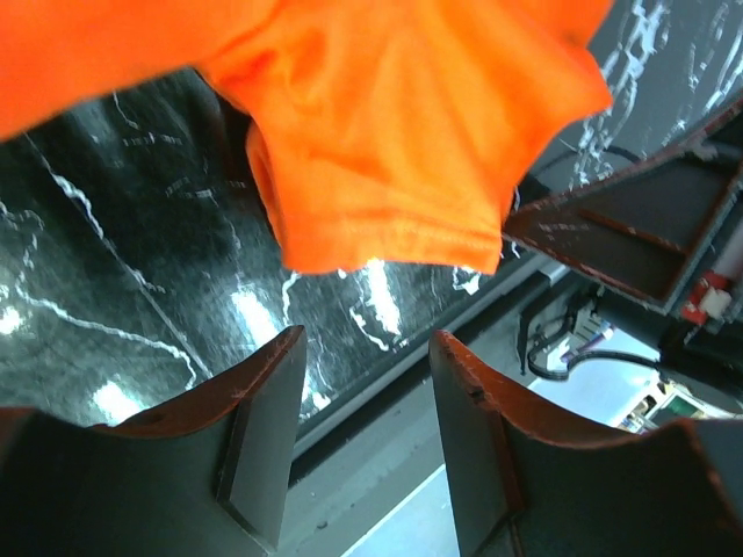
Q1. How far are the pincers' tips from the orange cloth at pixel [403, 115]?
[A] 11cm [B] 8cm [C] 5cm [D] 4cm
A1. [B] 8cm

